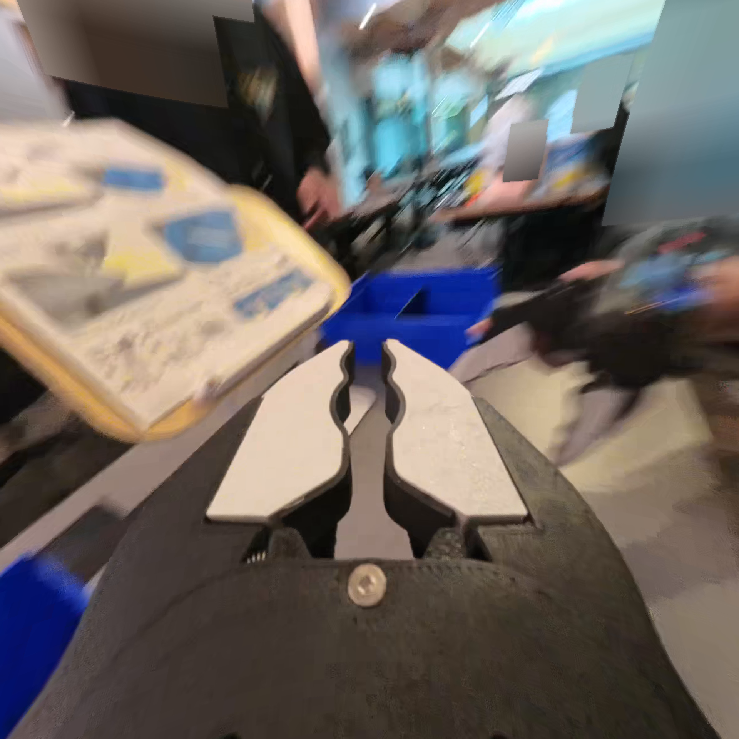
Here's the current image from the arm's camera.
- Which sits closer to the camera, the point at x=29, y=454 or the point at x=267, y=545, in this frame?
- the point at x=267, y=545
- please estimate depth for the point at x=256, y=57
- 0.774 m
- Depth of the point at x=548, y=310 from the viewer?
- 0.226 m
